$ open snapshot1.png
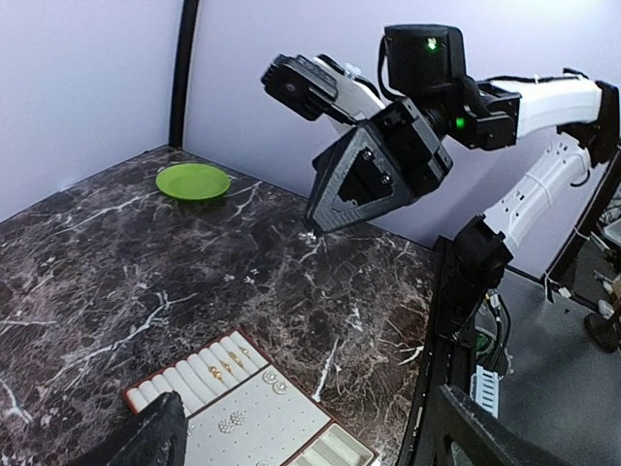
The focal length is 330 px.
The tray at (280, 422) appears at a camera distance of 28.6 cm.
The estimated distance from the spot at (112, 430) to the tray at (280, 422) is 17.0 cm.
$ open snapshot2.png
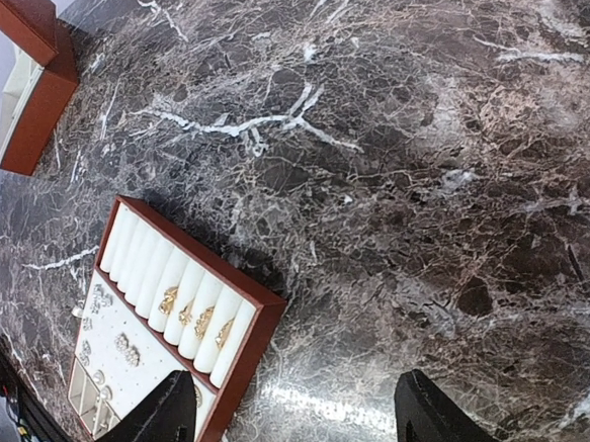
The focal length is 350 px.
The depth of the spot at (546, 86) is 12.9 cm.
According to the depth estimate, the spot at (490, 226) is 13.8 cm from the camera.
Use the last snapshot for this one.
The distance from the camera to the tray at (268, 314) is 17.1 cm.
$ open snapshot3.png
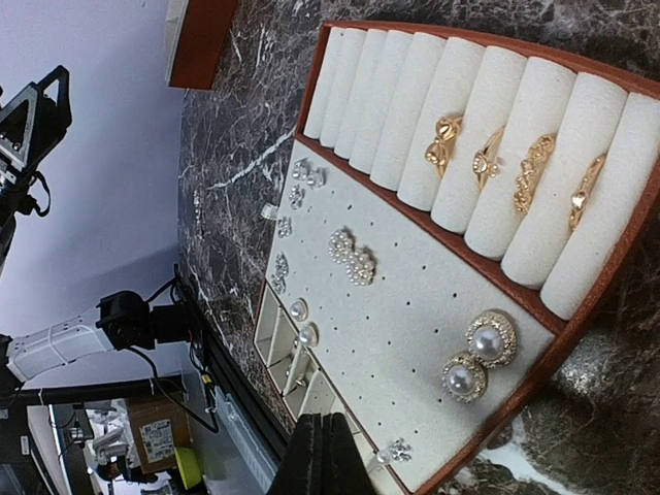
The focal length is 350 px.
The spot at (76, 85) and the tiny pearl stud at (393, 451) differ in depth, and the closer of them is the tiny pearl stud at (393, 451).
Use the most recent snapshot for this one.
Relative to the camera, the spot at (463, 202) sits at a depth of 9.5 cm.
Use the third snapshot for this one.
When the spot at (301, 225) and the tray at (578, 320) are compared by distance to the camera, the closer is the tray at (578, 320).
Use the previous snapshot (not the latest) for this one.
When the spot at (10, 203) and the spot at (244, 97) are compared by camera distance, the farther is the spot at (10, 203).
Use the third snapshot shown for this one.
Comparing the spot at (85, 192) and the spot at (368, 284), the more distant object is the spot at (85, 192).
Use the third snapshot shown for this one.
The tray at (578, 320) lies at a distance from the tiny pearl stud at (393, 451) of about 8.8 cm.
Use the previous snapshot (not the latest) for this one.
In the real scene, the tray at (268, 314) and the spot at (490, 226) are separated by 11.5 cm, point to point.
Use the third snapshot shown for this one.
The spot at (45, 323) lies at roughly 59.0 cm from the camera.
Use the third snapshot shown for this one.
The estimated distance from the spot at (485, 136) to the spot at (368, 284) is 6.7 cm.
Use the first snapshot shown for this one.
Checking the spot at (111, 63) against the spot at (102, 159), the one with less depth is the spot at (111, 63).
